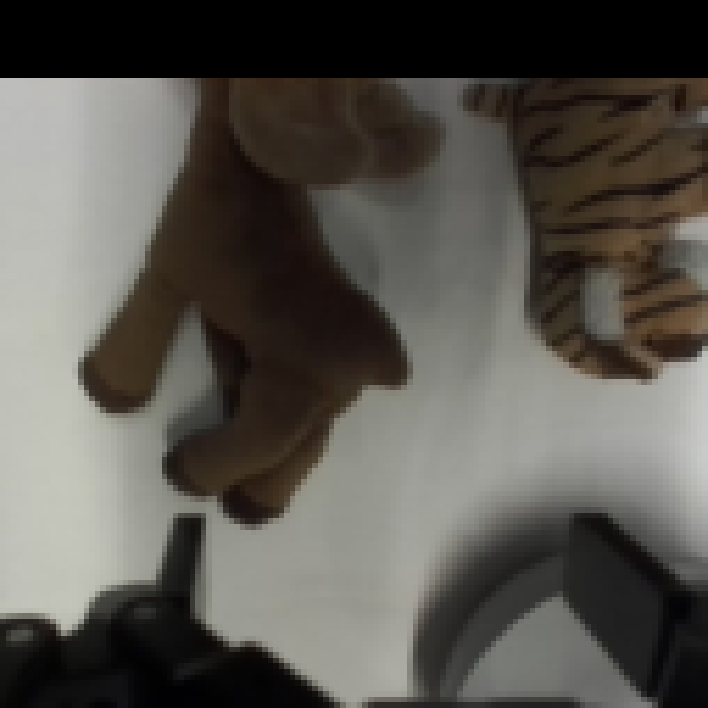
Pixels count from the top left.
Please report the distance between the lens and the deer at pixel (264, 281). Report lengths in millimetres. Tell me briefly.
From the lens, the deer at pixel (264, 281) is about 240 millimeters away.

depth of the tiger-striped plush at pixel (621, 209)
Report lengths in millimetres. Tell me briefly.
In this image, the depth of the tiger-striped plush at pixel (621, 209) is roughly 269 millimeters.

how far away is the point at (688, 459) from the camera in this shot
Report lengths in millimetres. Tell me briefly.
Looking through the camera, the point at (688, 459) is about 336 millimeters away.

